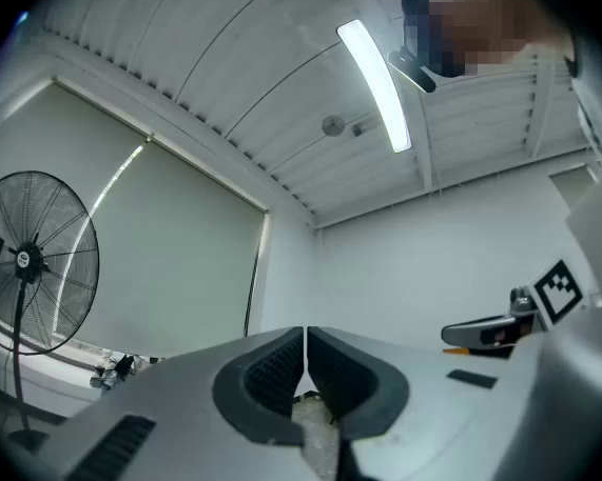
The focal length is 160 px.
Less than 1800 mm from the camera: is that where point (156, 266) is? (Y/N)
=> Y
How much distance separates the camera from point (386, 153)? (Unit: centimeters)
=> approximately 174.6 cm
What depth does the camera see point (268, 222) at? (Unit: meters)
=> approximately 2.284 m
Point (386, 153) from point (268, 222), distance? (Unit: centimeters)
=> approximately 186.4 cm
